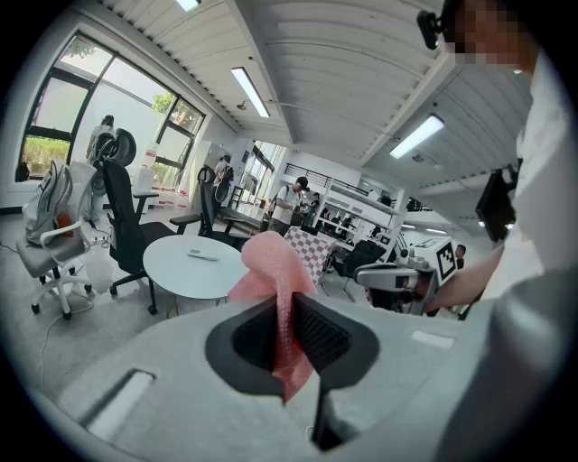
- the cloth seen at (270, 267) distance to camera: 111 millimeters.
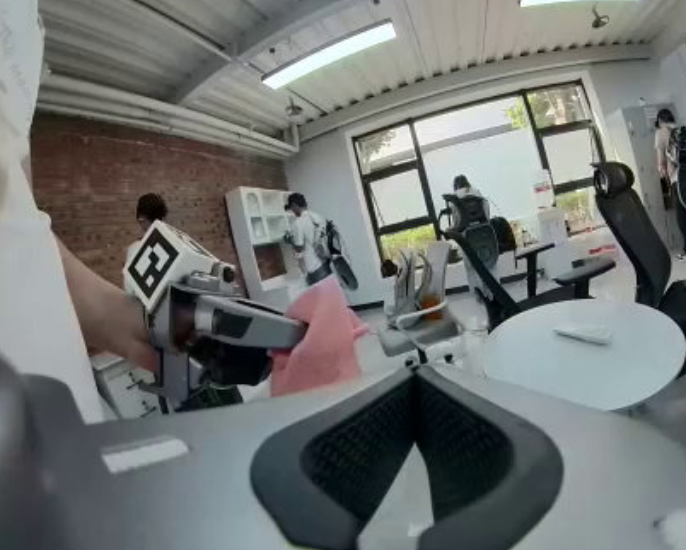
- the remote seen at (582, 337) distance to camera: 433 millimeters.
